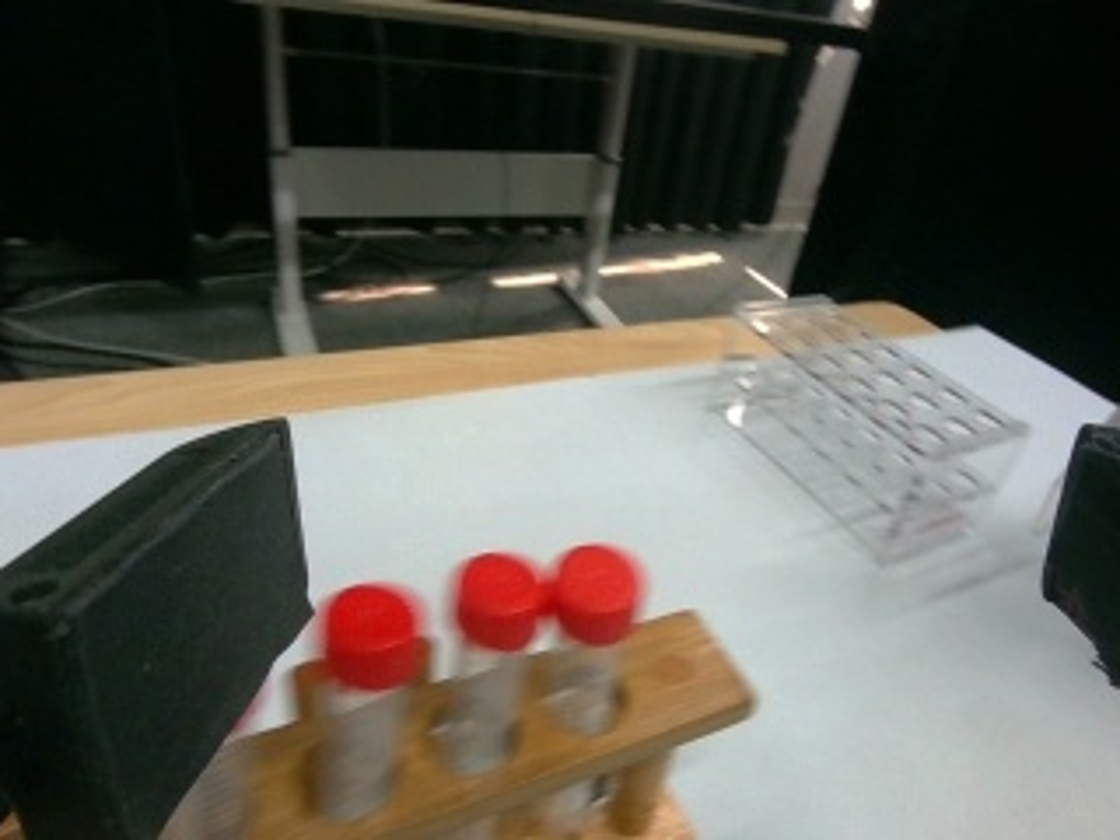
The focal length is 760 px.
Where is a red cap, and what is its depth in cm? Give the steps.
Pixel: (372, 652)
Edges: (372, 586), (372, 687)
Size in pixels = 687 − 586 = 101 px
Real size ≈ 2.0 cm
Distance from the camera = focal length × real size / size in pixels = 760 × 2.0 / 101 = 15.0 cm
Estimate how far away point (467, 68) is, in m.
1.95
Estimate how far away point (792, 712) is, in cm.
30.6
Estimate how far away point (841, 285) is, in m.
1.63
